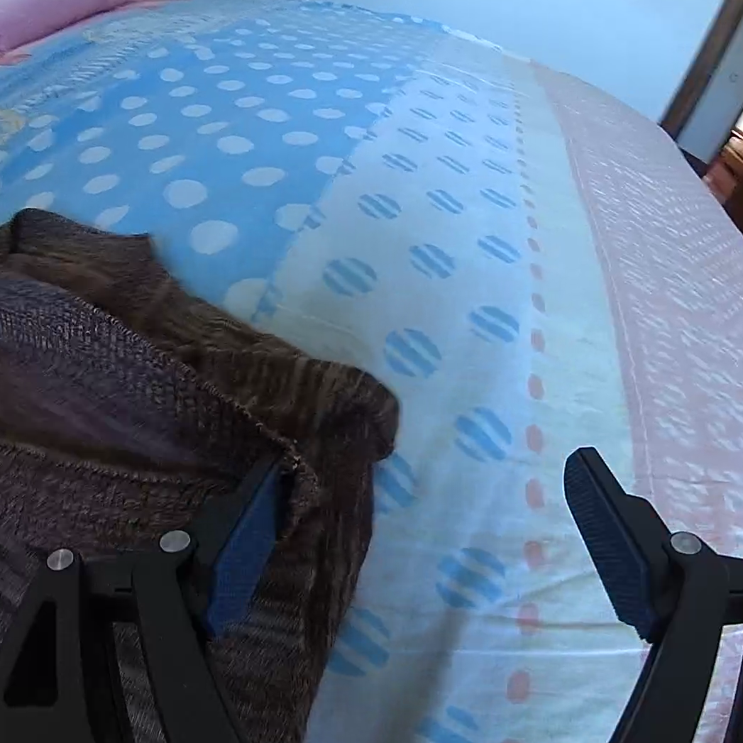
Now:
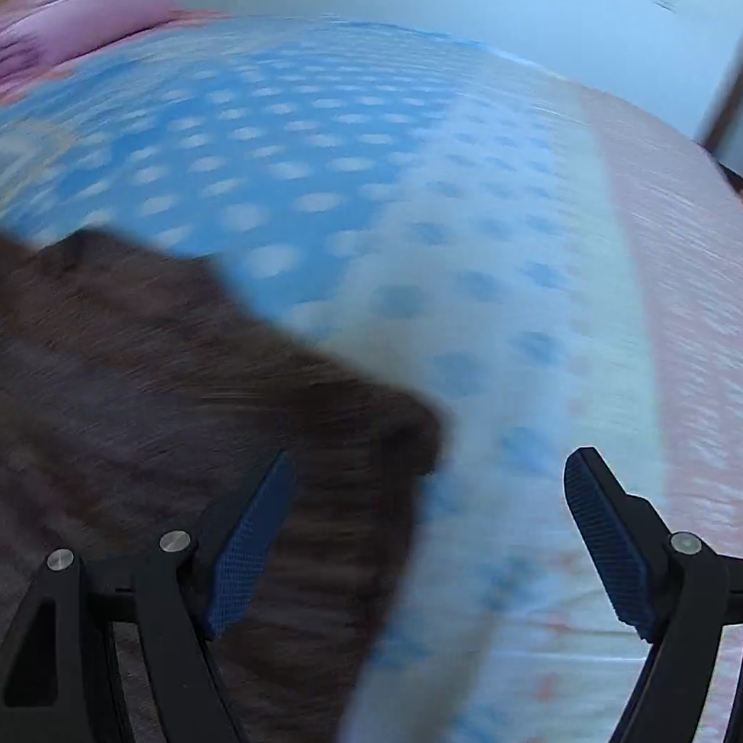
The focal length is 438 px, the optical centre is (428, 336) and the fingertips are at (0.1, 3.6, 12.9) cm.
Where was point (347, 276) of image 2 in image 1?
[293, 251]
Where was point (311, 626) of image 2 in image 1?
[264, 630]
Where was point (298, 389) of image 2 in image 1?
[245, 371]
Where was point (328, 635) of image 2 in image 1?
[283, 641]
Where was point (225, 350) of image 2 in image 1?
[167, 330]
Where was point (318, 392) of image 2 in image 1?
[266, 374]
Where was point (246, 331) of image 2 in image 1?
[189, 309]
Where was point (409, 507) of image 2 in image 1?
[362, 496]
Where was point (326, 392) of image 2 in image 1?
[275, 373]
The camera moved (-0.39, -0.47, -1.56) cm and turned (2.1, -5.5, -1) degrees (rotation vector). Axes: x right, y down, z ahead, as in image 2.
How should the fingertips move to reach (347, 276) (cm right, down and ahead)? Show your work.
Match in image 1: (293, 251)
Lens distortion: small
Without the rotation = (293, 251) rotated by (-2.1, 5.5, 1) degrees = (340, 267)
Disparity in y = 267 − 276 = -9 px, too small to triangulate
Depth by eye ≈ 27.9 cm
Right of the camera = (x − centre x) × depth ÷ focal length = (347 − 428) × 27.9 ÷ 438 = -5.2 cm
Down from the camera = (y − centre y) × depth ÷ focal length = (276 − 336) × 27.9 ÷ 438 = -3.8 cm
Offset = (right, down, depth) − fingertips = (-5.2, -3.8, 27.9) − (0.1, 3.6, 12.9) = (-5.3, -7.4, 15.0) cm
Between the fingers? no
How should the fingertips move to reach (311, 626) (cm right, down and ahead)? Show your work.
Match in image 1: (264, 630)
Lens distortion: too large to triangulate
Depth by eye ≈ 14.0 cm
Right of the camera ≈ -4.6 cm
Down from the camera ≈ 11.5 cm
Offset = (right, down, depth) − fingertips = (-4.6, 11.5, 14.0) − (0.1, 3.6, 12.9) = (-4.7, 7.9, 1.1) cm
Between the fingers? no
